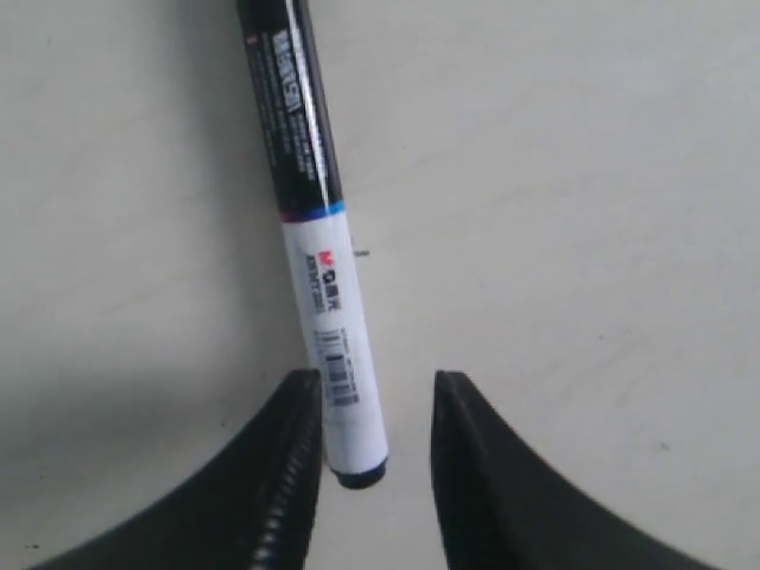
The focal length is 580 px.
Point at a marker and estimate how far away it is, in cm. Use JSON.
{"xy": [278, 35], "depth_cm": 11.4}
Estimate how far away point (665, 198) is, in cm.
14.5
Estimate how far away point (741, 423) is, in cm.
16.2
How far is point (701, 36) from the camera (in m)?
0.136
